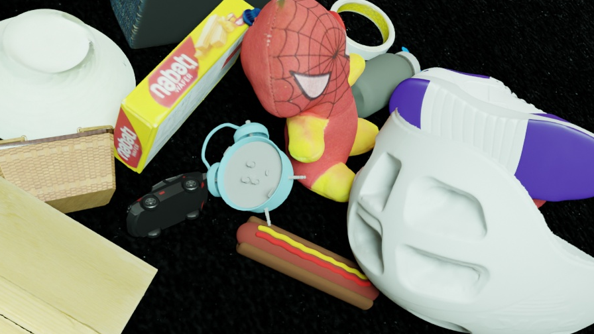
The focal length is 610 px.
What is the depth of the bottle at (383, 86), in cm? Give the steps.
Edges: (415, 57), (358, 115)
True size ≈ 10.0 cm
Size in pixels = √((415 − 358)² + (115 − 57)²) = 81 px
Depth = focal length × true size / size in pixels = 610 × 10.0 / 81 = 75.3 cm
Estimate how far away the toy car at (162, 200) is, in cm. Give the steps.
Edges: (126, 225), (206, 186)
True size ≈ 8.6 cm
Size in pixels = √((206 − 126)² + (225 − 186)²) = 89 px
Depth = focal length × true size / size in pixels = 610 × 8.6 / 89 = 58.9 cm
